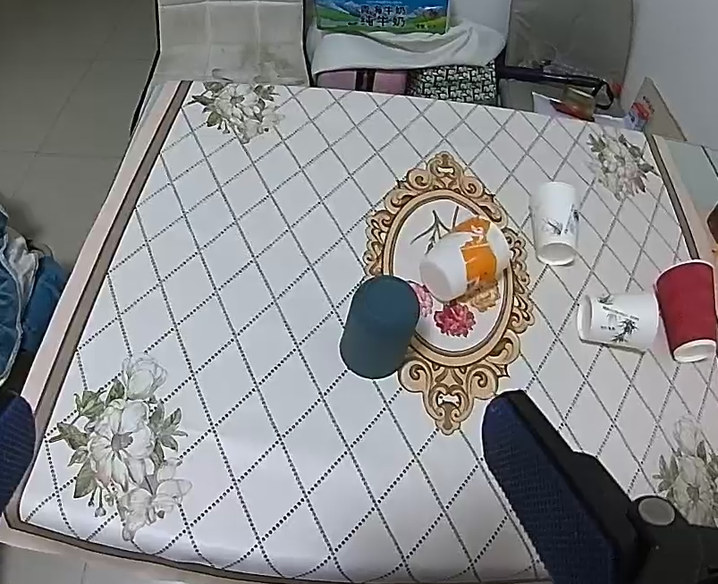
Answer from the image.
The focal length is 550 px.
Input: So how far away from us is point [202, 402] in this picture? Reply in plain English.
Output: Along the camera's viewing axis, point [202, 402] is 528 mm out.
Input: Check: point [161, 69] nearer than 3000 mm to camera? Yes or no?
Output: Yes
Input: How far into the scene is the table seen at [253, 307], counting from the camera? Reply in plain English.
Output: Looking through the camera, the table seen at [253, 307] is about 599 mm away.
